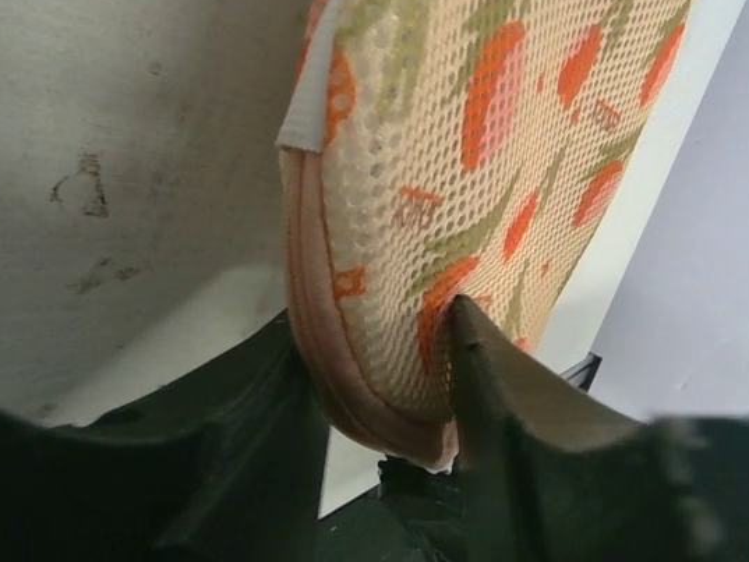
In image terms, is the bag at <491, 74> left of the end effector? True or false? False
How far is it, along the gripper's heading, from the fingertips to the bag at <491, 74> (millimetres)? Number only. 15
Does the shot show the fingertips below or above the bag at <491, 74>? Below
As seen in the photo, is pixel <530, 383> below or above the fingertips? Below
